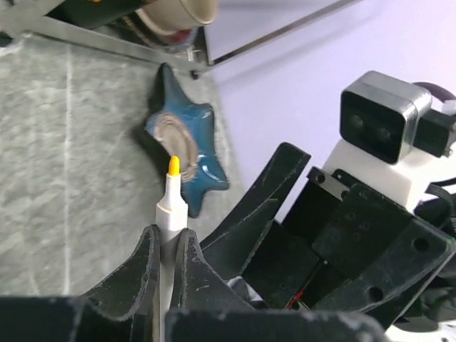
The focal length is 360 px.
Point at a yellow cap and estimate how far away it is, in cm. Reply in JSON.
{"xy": [175, 163], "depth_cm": 14.2}
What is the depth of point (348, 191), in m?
0.22
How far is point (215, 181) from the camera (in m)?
0.57
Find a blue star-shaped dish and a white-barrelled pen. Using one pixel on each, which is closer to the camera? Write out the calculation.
Blue star-shaped dish: pixel (178, 124), depth: about 55.7 cm
White-barrelled pen: pixel (170, 209), depth: about 14.1 cm
Compare the depths: 14.1 < 55.7
Closer to the camera: white-barrelled pen
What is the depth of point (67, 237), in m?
0.35
